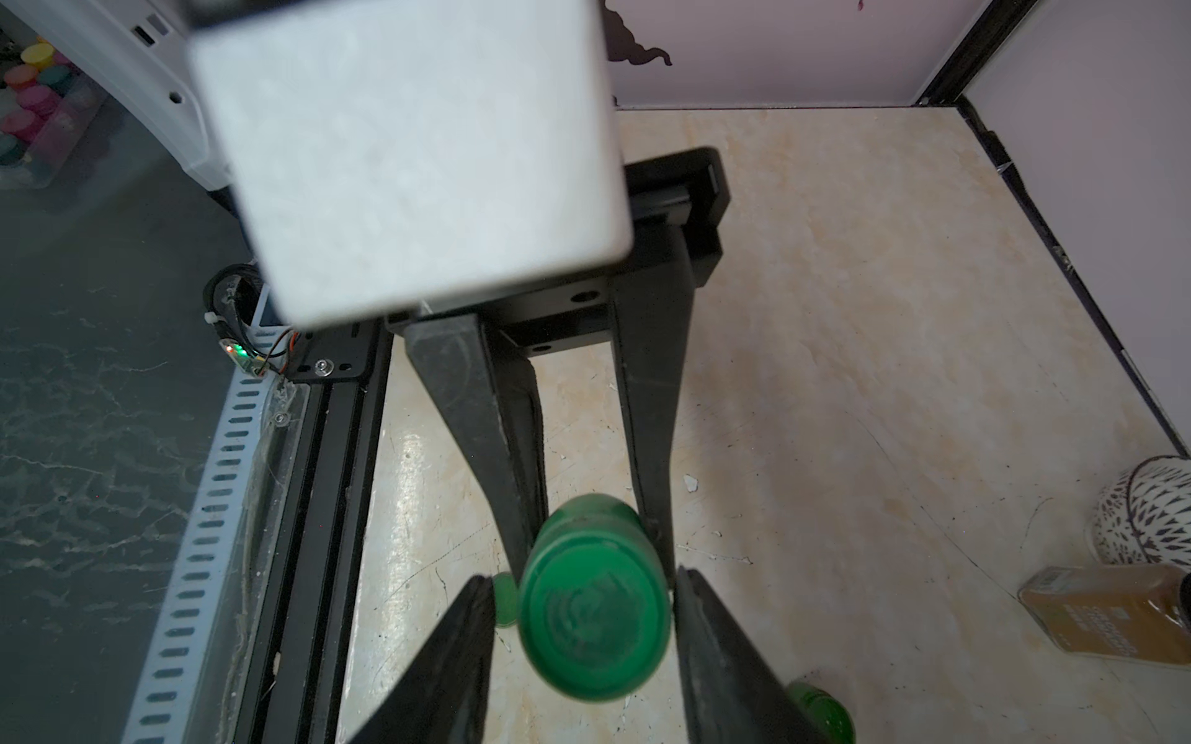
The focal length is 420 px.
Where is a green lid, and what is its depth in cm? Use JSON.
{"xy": [593, 618], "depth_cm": 8.8}
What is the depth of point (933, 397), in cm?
38.7
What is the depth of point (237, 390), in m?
0.365
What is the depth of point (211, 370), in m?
0.372
